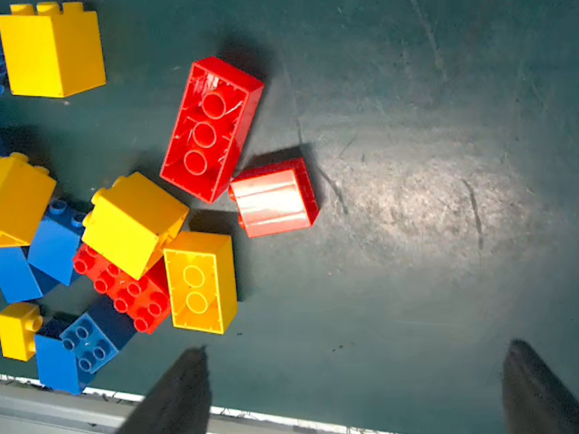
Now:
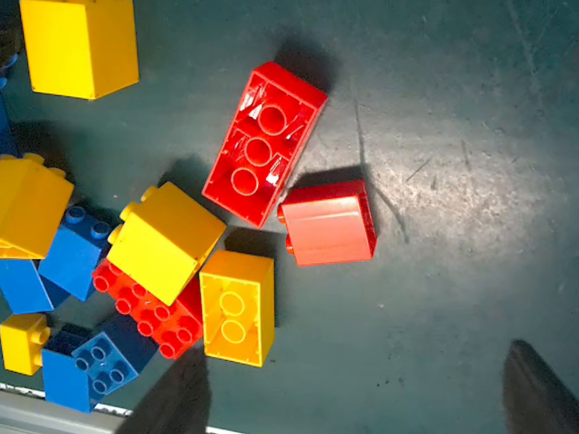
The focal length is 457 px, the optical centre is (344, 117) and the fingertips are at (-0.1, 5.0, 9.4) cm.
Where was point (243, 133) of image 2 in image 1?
[191, 119]
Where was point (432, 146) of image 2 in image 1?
[358, 122]
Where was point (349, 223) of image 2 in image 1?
[290, 195]
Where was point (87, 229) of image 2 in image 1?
[68, 219]
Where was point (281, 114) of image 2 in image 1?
[221, 99]
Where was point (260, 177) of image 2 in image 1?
[208, 157]
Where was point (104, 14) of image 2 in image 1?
[68, 24]
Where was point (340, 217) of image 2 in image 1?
[282, 190]
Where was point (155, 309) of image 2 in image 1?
[128, 287]
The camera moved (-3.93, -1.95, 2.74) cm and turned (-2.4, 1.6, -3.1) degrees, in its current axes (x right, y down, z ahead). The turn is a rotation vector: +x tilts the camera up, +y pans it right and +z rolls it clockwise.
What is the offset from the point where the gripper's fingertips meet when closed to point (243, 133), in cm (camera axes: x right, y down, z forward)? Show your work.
Same point in image 1: (191, 119)
Lens distortion: small
With the camera's turn undone = (191, 119) rotated by (2.4, -1.6, 3.1) degrees = (177, 91)
Parallax in x = 177 − 243 = -66 px
Pixels from centre = 177 − 344 = -167 px
Depth = (focal length × move right − pixels from centre × move ahead) / parallax = (457 × (-3.93) − (-167) × 2.74) / (-66) = (-1796.01 − (-457.58)) / (-66) = -1338.43 / (-66) = 20.3 cm
Right of the camera = (x − centre x) × depth / focal length = (243 − 344) × 20.3 / 457 = -4.5 cm
Down from the camera = (y − centre y) × depth / focal length = (133 − 117) × 20.3 / 457 = 0.7 cm
Offset = (right, down, depth) − fingertips = (-4.5, 0.7, 20.3) − (-0.1, 5.0, 9.4) = (-4.4, -4.3, 10.9) cm
Between the fingers? no
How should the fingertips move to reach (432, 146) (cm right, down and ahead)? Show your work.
Same point in image 1: (358, 122)
Lens distortion: small
With the camera's turn undone = (358, 122) rotated by (2.4, -1.6, 3.1) degrees = (345, 103)
Parallax in x = 345 − 432 = -87 px
Pixels from centre = 345 − 344 = 1 px
Depth = (focal length × move right − pixels from centre × move ahead) / parallax = (457 × (-3.93) − 1 × 2.74) / (-87) = (-1796.01 − 2.74) / (-87) = -1798.75 / (-87) = 20.7 cm
Right of the camera = (x − centre x) × depth / focal length = (432 − 344) × 20.7 / 457 = 4.0 cm
Down from the camera = (y − centre y) × depth / focal length = (146 − 117) × 20.7 / 457 = 1.3 cm
Offset = (right, down, depth) − fingertips = (4.0, 1.3, 20.7) − (-0.1, 5.0, 9.4) = (4.1, -3.7, 11.3) cm
Between the fingers? no
